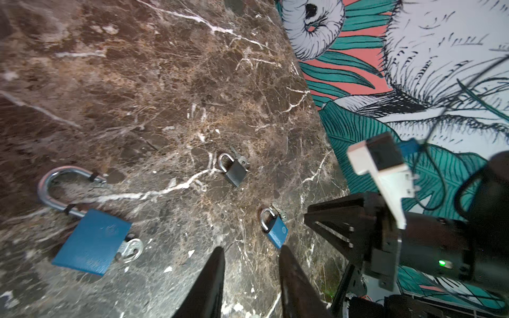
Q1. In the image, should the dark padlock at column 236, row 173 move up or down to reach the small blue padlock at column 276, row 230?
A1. down

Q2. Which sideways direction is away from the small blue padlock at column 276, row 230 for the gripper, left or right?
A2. left

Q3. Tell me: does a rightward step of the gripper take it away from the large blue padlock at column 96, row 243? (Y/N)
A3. Y

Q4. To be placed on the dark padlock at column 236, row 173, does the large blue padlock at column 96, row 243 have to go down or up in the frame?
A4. up

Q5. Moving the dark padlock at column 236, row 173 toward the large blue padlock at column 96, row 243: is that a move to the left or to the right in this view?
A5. left

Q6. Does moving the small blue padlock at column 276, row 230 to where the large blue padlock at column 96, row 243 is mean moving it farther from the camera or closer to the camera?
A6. closer

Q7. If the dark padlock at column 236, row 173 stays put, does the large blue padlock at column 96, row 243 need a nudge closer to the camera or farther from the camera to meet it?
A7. farther

